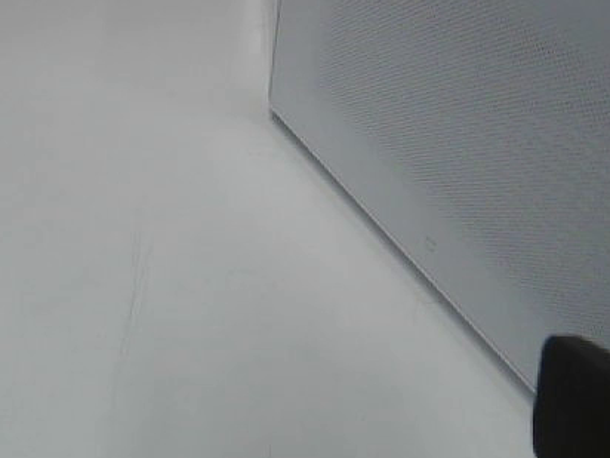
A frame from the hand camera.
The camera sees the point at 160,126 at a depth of 52.3 centimetres.
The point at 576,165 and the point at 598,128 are 2.1 centimetres apart.
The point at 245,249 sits 45.5 centimetres from the camera.
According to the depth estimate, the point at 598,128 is 30.8 centimetres from the camera.
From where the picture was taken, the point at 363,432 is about 38.2 centimetres away.
